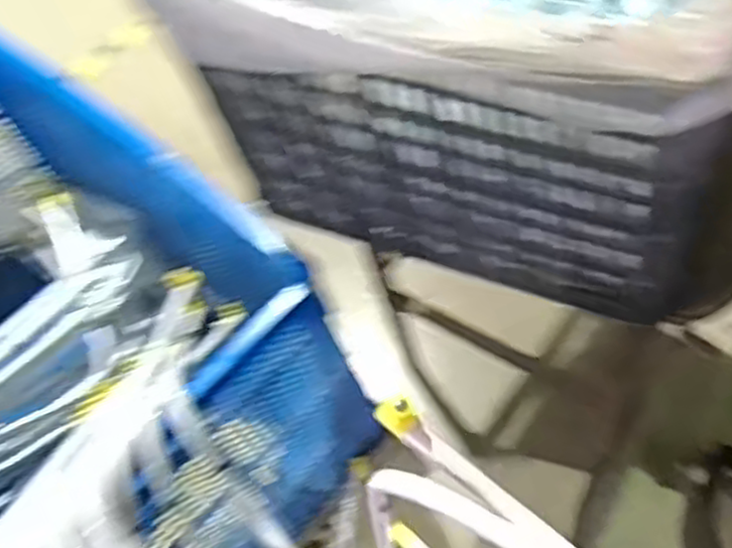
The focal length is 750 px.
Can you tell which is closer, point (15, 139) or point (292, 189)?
point (292, 189)

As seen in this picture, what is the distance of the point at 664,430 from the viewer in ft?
4.43

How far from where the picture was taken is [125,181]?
1716 mm

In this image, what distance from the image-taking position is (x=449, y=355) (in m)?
1.62

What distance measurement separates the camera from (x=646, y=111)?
0.59m

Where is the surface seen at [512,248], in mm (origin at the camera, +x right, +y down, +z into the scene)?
(175, -31, 872)

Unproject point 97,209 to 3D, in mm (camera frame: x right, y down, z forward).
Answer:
(-563, -143, 1787)

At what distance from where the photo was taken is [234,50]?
31.59 inches

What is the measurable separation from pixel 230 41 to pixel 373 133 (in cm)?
16.5

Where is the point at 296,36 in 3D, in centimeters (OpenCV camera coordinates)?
(-5.7, -21.4, 70.1)

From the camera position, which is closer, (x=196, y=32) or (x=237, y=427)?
(x=196, y=32)

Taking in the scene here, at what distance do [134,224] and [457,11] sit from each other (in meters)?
1.02

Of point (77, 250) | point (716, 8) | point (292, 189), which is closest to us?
point (716, 8)

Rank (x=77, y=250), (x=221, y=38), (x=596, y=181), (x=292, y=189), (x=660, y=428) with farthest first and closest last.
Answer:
(x=77, y=250) → (x=660, y=428) → (x=292, y=189) → (x=221, y=38) → (x=596, y=181)

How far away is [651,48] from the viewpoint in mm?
534

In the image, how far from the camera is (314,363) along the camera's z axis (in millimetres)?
1177

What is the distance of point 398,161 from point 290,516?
32.41 inches

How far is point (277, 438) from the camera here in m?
1.21

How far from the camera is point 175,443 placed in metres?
0.95

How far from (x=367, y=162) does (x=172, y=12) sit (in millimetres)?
243

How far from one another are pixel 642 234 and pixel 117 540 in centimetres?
67.3

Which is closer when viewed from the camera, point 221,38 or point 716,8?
point 716,8

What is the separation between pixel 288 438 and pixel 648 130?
819 millimetres
